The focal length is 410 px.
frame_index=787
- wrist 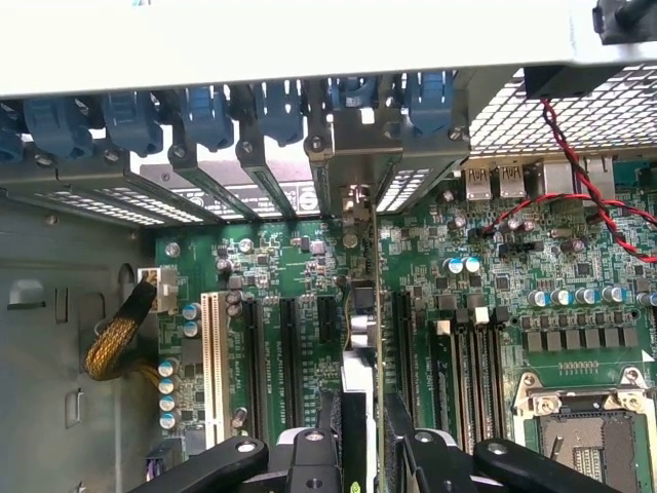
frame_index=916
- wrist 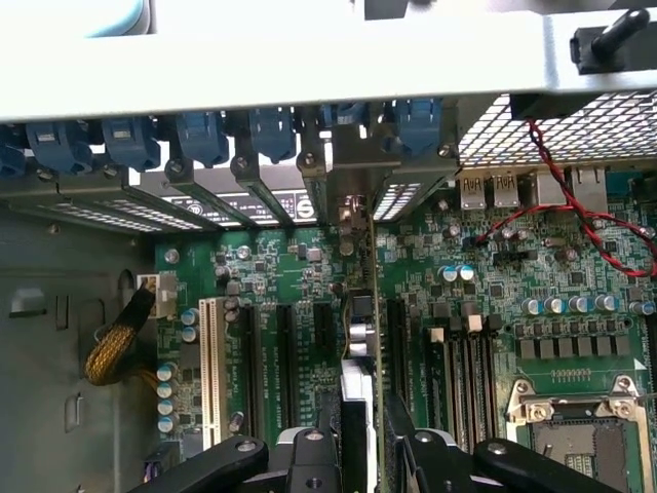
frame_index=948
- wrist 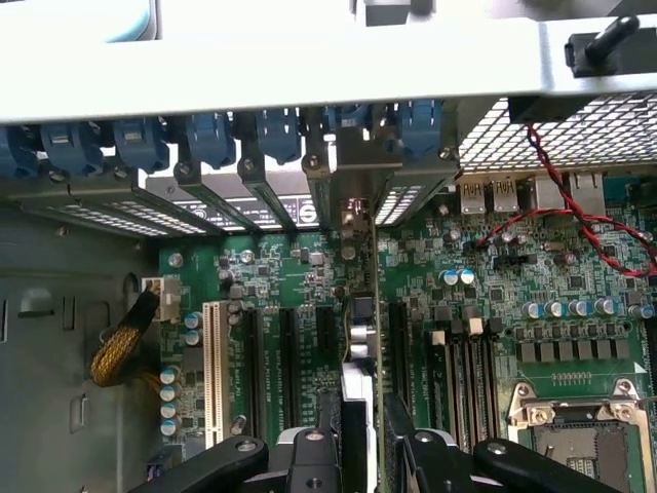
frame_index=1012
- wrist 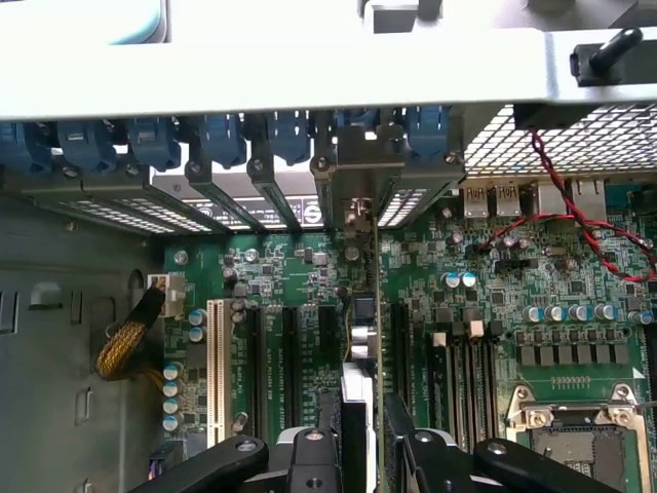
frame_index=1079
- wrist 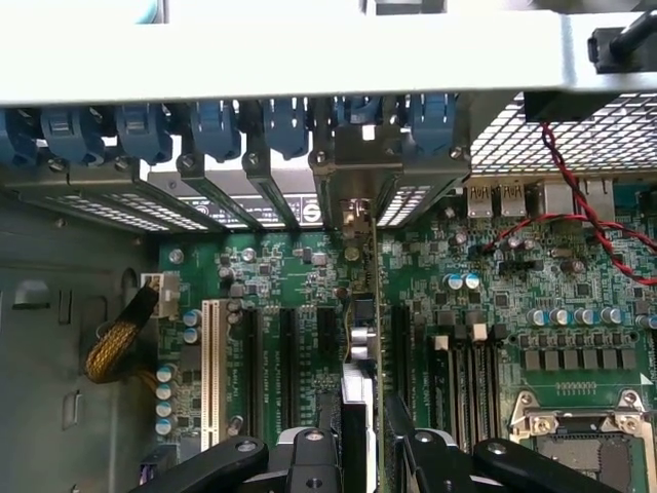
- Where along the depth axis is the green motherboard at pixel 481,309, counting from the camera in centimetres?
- Approx. 22.4 centimeters
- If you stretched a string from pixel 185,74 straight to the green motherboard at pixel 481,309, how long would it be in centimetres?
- Approx. 19.6 centimeters
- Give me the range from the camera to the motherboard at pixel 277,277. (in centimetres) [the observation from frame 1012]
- Approx. 23.5 centimeters
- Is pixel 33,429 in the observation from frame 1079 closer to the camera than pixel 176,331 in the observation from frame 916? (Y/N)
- Y
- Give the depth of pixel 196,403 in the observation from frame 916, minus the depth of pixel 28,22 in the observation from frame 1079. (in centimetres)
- 14.3 centimeters
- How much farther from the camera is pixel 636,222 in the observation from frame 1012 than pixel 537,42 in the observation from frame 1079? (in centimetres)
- 15.3 centimeters
